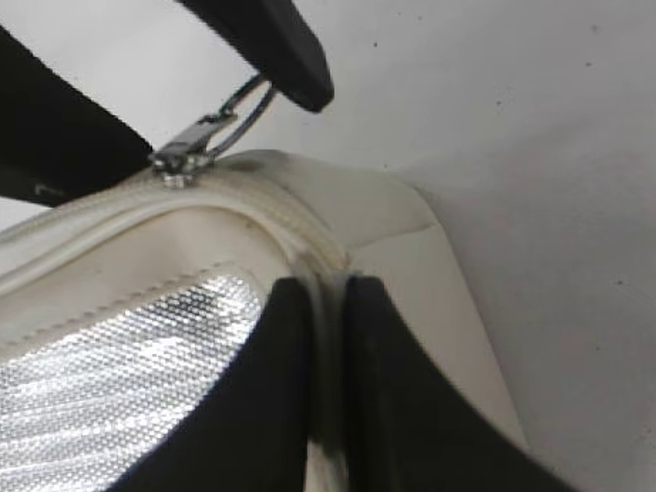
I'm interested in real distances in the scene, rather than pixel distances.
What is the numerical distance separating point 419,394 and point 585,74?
17.1cm

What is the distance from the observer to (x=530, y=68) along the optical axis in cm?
22.8

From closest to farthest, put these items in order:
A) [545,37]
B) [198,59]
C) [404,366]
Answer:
[404,366] → [545,37] → [198,59]

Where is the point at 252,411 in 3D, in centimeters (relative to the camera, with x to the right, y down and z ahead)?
(-0.9, 1.9, 8.1)

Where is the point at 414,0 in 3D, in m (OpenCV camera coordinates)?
(0.031, -0.087, 0.241)

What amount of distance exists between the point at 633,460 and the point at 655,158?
0.09 meters

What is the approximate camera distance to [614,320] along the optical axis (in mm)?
224

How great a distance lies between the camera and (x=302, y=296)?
110 mm

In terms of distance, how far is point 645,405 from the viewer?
22.2cm

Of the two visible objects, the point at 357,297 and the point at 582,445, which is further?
the point at 582,445

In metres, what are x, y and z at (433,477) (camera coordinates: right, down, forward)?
(0.010, 0.022, 0.068)

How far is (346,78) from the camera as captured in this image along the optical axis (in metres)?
0.25

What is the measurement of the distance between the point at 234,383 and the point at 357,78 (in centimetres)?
18.2

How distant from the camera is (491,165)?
235 millimetres

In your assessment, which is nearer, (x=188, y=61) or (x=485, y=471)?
(x=485, y=471)

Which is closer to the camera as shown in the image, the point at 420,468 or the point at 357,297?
the point at 420,468

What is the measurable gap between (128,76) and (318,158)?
9.3 cm

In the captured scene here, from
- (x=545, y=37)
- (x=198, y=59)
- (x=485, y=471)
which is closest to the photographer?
(x=485, y=471)

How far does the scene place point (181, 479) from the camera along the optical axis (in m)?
0.07

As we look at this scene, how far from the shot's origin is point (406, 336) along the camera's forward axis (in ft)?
0.32

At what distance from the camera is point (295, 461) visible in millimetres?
77

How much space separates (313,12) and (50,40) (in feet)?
0.41

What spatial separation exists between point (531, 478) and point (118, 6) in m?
0.27
